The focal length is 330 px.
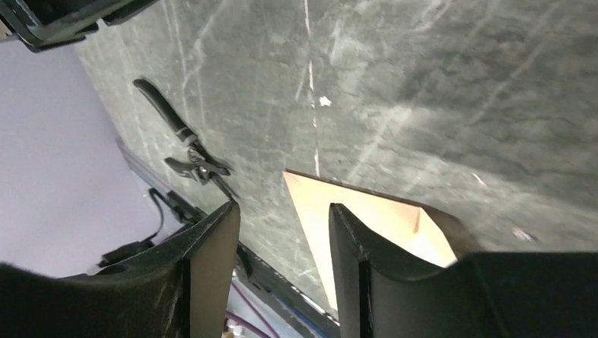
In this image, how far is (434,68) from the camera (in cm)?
13.0

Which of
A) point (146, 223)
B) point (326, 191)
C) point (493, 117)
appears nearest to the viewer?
point (493, 117)

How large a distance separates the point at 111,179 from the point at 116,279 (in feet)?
2.298

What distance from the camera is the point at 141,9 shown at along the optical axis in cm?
18.6

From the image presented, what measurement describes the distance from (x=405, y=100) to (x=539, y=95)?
0.050 metres

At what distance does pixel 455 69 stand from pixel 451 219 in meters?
0.076

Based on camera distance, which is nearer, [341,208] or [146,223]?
[341,208]

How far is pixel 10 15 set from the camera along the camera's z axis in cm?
12.7

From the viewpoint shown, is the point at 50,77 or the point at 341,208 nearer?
the point at 341,208

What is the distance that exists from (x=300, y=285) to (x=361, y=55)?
283mm

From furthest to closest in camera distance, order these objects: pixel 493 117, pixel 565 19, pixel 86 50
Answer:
pixel 86 50 > pixel 493 117 > pixel 565 19

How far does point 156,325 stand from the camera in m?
0.061

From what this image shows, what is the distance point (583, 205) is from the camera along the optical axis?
0.118m

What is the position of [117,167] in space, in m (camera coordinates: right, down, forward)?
(-0.370, -0.003, 0.666)

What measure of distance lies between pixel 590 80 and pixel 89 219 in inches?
30.84

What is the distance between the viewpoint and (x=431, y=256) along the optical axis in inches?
7.33

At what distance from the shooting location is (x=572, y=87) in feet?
0.335

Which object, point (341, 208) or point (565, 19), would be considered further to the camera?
point (341, 208)

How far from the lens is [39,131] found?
0.544 metres

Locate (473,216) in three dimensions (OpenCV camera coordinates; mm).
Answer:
(82, 22, 155)

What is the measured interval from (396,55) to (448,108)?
0.031 metres

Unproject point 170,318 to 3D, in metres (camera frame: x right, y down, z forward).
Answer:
(-0.027, 0.031, 0.068)

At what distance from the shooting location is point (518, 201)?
135 mm
